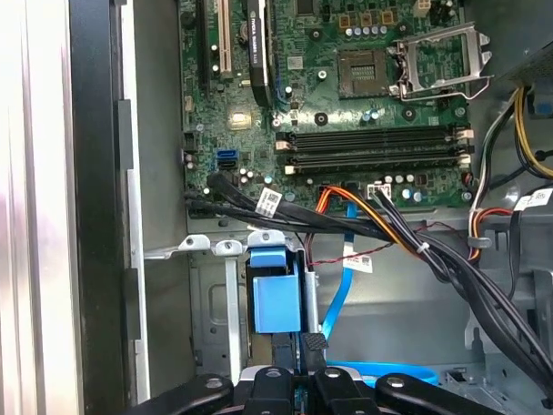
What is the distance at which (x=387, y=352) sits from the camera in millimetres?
317

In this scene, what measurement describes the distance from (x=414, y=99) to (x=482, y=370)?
0.24 metres

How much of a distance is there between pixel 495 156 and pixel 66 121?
1.284 ft

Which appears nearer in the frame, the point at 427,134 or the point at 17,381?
the point at 427,134

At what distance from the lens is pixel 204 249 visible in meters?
0.17

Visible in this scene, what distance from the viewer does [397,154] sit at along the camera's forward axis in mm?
297

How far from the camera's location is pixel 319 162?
0.30 meters

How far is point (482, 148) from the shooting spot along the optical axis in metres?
0.30

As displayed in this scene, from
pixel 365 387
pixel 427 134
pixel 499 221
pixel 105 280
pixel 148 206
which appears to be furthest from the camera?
pixel 427 134

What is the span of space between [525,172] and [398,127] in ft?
0.38

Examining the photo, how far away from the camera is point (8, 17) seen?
1.131 feet

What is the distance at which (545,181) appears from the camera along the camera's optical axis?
0.30 m

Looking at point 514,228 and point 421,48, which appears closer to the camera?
point 514,228

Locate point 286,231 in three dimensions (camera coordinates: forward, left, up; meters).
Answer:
(0.252, -0.007, -0.017)

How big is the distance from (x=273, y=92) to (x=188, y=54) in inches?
3.61

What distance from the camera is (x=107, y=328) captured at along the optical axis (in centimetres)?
15.3

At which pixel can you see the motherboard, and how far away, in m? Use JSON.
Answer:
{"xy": [347, 71], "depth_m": 0.311}

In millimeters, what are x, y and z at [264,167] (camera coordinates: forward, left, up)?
(310, 11, 34)
